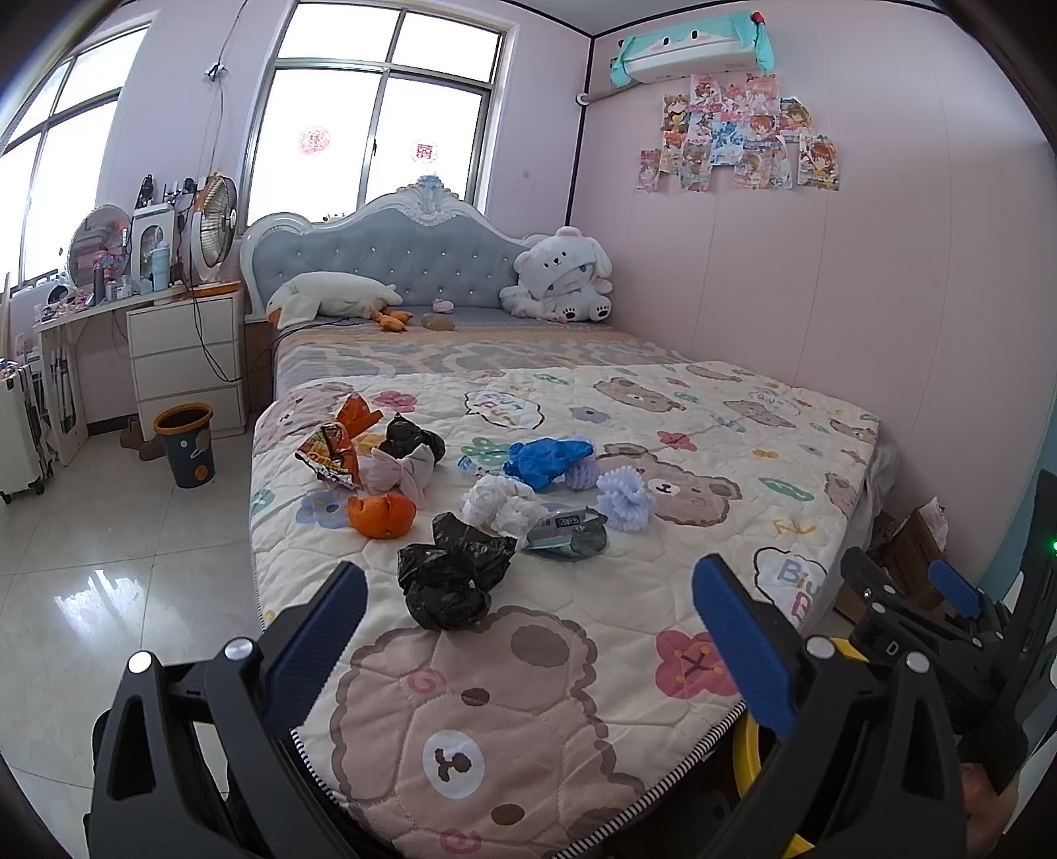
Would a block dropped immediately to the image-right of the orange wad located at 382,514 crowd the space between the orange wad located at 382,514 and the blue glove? Yes.
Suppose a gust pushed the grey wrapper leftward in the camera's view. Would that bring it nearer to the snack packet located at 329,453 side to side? Yes.
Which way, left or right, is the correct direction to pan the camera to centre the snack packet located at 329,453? Left.
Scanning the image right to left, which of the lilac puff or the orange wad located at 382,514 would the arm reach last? The orange wad.
